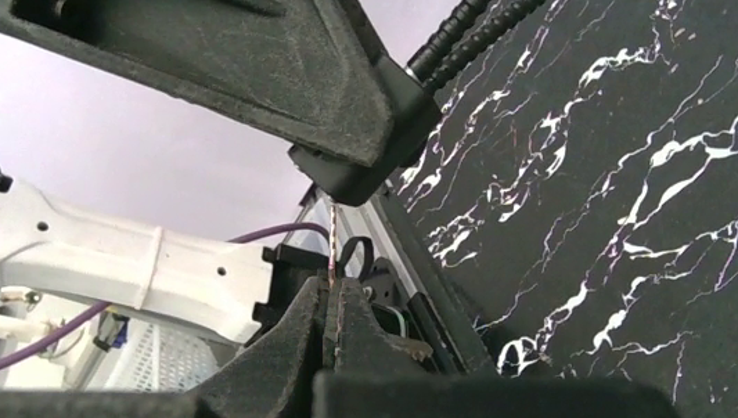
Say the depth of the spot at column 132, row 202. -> 740 millimeters
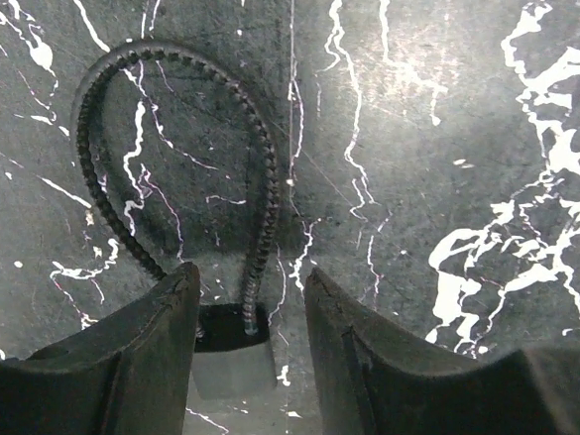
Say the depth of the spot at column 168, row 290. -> 114 millimeters
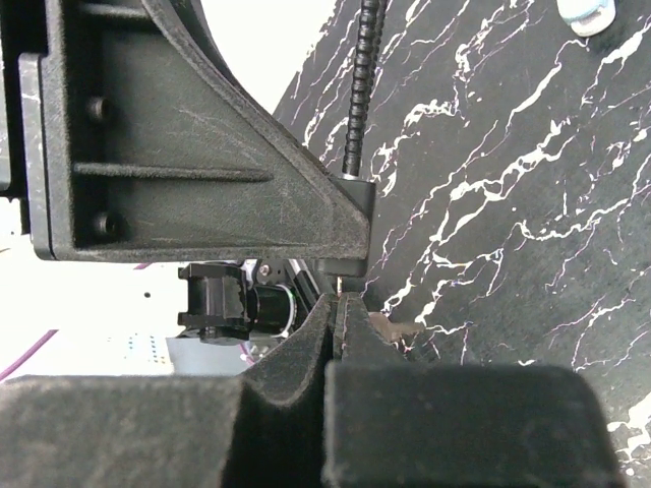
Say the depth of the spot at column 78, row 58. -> 110 millimeters
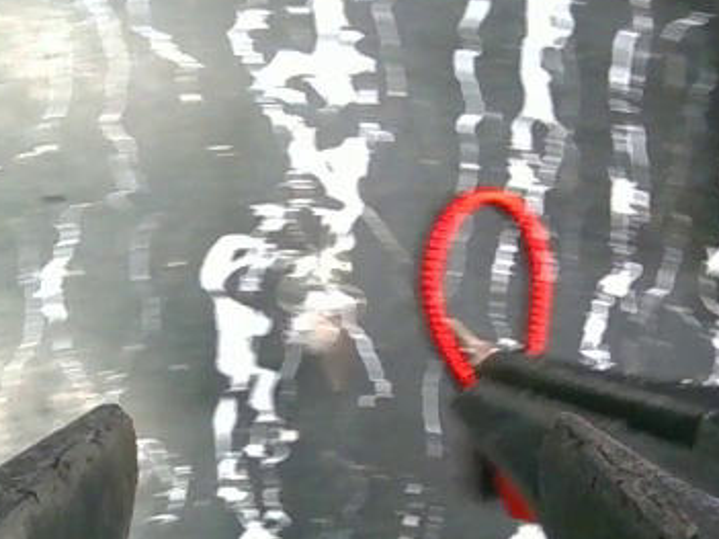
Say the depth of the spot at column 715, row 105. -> 437 millimeters
